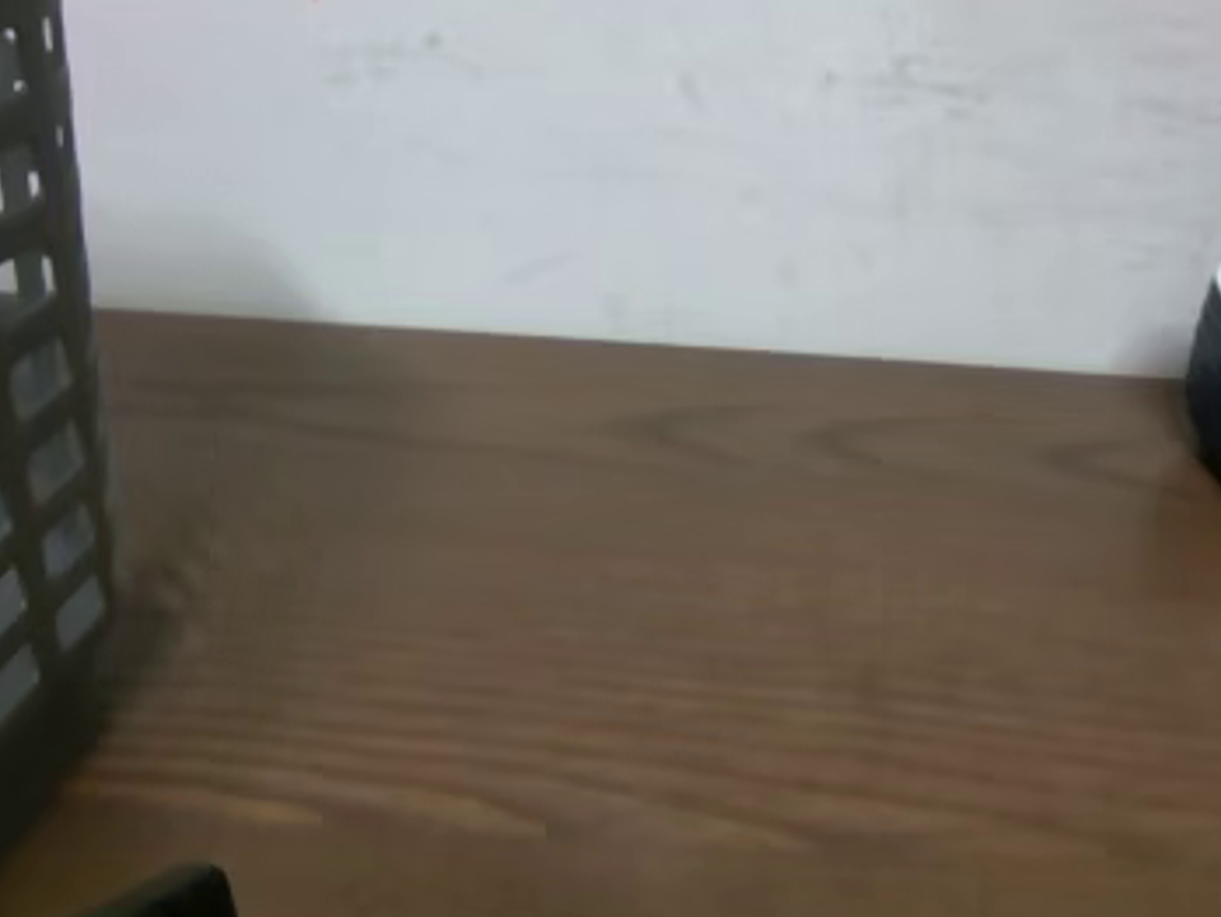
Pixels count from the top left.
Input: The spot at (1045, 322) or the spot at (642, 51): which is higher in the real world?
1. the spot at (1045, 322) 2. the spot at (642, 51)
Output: 2
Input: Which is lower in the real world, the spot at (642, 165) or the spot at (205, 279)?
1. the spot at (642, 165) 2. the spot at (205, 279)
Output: 2
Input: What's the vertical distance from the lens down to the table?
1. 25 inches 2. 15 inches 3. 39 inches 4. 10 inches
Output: 4
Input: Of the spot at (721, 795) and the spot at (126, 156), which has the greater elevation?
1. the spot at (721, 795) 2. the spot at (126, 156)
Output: 2
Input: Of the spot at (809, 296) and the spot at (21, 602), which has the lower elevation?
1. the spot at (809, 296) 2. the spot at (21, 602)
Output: 1
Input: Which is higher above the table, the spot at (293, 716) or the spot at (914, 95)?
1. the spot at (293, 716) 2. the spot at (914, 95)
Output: 2
